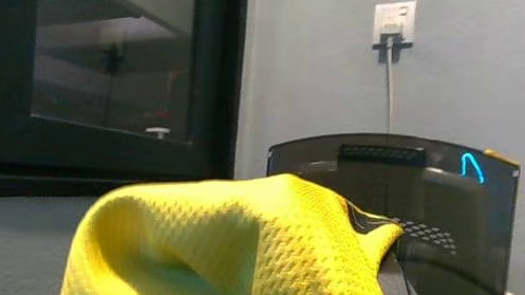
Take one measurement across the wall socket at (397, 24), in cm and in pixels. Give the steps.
True size ~ 7.8 cm
Endpoints: (374, 24), (413, 24)
Size in the image = 413 - 374 = 39 px
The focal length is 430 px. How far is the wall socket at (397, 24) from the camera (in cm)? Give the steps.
Depth = focal length * true size / size in the image = 430 * 7.8 / 39 = 86.0 cm
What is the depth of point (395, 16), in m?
0.872
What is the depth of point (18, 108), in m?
0.527
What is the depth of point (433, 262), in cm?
69.3
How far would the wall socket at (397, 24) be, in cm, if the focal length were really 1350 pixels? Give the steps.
Depth = focal length * true size / size in the image = 1350 * 7.8 / 39 = 270.0 cm
